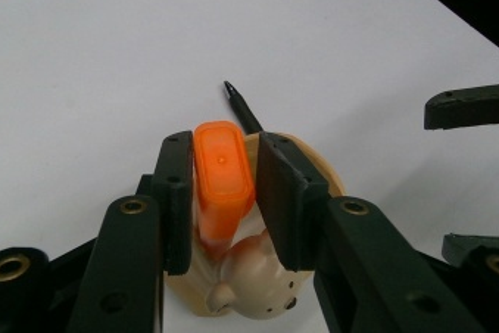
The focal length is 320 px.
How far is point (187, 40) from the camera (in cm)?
27.8
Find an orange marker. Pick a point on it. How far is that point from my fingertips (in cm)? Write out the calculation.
Where the fingertips would meet: at (231, 162), depth ≈ 11.2 cm
Orange marker: at (225, 189), depth ≈ 9.0 cm
Forward = object depth - fingertip depth = 9.0 - 11.2 = -2.2 cm
Right of the fingertips ≈ -0.3 cm
Down from the fingertips ≈ 0.7 cm
Total distance = √(forward² + right² + down²) = √((-2.2)² + (-0.3)² + 0.7²) = 2.3 cm
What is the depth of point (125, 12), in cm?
28.2
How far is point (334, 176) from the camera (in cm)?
14.4
